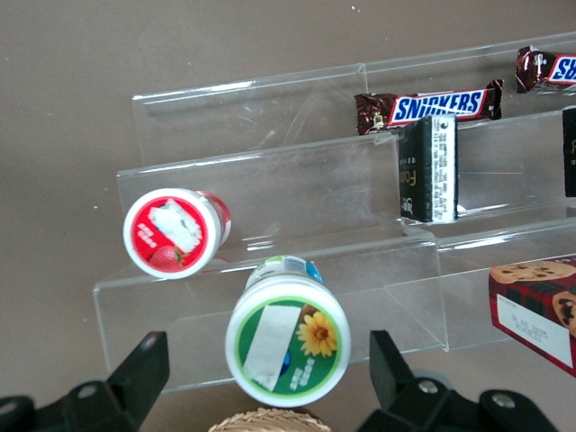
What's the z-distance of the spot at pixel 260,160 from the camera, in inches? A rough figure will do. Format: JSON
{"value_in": 12}

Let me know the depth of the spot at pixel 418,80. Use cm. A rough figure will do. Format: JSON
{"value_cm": 38}

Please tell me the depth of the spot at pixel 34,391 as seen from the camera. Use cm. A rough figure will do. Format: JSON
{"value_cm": 38}

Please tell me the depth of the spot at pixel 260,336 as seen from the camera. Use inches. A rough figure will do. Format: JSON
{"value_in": 6}

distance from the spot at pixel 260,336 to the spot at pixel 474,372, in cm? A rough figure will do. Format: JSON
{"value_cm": 36}

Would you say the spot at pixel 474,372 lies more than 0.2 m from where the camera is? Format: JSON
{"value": true}

